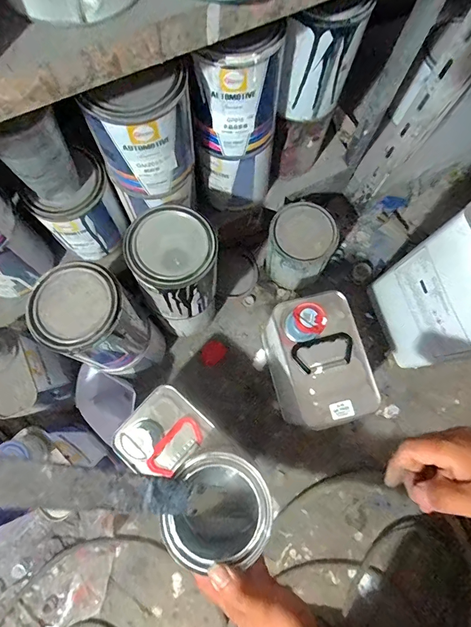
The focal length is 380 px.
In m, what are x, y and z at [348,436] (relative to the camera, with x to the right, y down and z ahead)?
(0.193, 0.210, 0.651)

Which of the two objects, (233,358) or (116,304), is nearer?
(116,304)

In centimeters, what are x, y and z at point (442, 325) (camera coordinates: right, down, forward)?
(27.4, 1.6, 50.5)

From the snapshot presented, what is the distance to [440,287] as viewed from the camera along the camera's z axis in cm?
48.8

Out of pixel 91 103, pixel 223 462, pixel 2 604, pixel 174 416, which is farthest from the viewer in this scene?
pixel 2 604

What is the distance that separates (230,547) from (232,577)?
0.468ft

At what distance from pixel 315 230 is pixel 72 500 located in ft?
1.577

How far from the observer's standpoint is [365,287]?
724mm

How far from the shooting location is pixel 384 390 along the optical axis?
0.682 metres

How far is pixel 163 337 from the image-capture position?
68.5 cm

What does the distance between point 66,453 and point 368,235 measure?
637 millimetres

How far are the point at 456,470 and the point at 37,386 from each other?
19.03 inches

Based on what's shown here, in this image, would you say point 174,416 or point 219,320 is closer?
point 174,416

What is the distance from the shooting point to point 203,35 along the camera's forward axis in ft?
0.970

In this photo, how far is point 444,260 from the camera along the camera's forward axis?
466 mm

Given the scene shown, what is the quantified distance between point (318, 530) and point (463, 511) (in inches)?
15.00

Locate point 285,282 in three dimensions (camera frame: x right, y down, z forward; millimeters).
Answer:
(91, -56, 694)

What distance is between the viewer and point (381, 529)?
0.618 m

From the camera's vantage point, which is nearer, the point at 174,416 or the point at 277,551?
the point at 174,416

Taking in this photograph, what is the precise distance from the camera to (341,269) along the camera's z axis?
724 mm

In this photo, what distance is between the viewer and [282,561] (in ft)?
1.985

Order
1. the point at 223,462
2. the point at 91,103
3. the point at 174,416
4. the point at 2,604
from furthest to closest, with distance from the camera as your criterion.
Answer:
the point at 2,604 → the point at 174,416 → the point at 223,462 → the point at 91,103

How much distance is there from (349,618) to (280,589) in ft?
0.912
